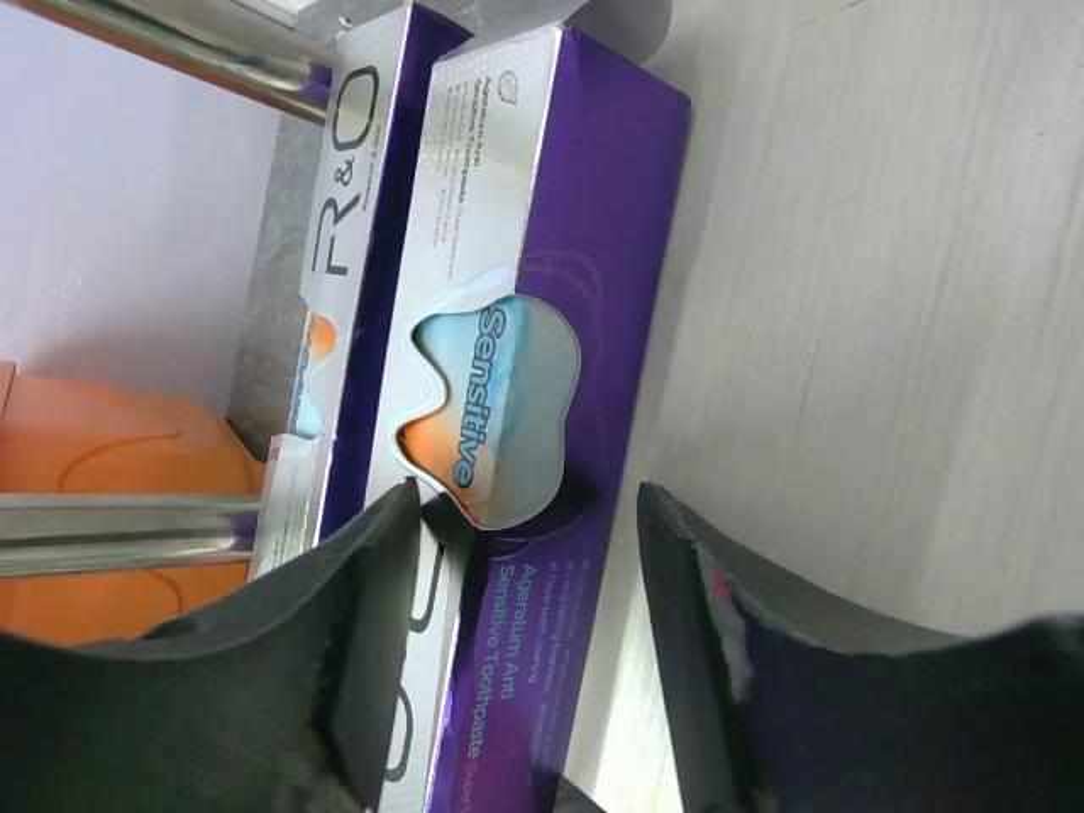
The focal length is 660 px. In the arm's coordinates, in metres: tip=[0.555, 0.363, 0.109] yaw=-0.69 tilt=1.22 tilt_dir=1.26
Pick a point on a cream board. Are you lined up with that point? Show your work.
Cream board: pixel (864, 393)
Going straight down, the gripper lands at: (530, 500)
Gap right in the picture ~ 0.066 m
Gap up in the picture ~ 0.017 m
Picture right, in the arm's axes = (cos(yaw), sin(yaw)) = (cos(-0.69), sin(-0.69)) = (0.771, -0.637)
Picture up, in the arm's axes = (-sin(yaw), cos(yaw)) = (0.637, 0.771)
Move = gap right * picture right + gap up * picture up = 0.066 * (0.771, -0.637) + 0.017 * (0.637, 0.771) = (0.062, -0.029) m
New position = tip + move = (0.555, 0.363) + (0.062, -0.029) = (0.617, 0.334) m
Length of the move = sqrt(0.062**2 + (-0.029)**2) = 0.068 m
Lined up (within 0.02 m)? 0.068 >= 0.02, so no
